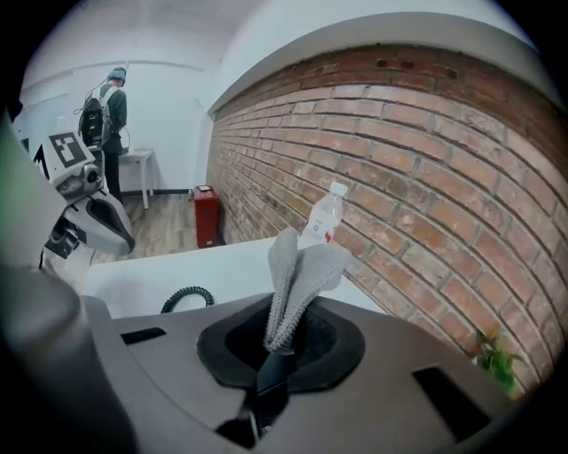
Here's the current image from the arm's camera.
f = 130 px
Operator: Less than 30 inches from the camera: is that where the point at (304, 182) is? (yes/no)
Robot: Yes.
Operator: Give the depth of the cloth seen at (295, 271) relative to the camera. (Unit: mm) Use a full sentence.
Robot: Looking through the camera, the cloth seen at (295, 271) is about 101 millimetres away.
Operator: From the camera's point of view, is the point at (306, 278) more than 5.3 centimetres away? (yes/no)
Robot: Yes.
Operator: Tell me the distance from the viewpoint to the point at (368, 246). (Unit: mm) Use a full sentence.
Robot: The point at (368, 246) lies at roughly 310 millimetres from the camera.
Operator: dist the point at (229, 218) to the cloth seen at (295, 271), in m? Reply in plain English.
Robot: Straight-line distance, the point at (229, 218) to the cloth seen at (295, 271): 1.131 metres.
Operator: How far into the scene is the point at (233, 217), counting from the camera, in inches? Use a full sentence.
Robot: The depth of the point at (233, 217) is 40.4 inches.
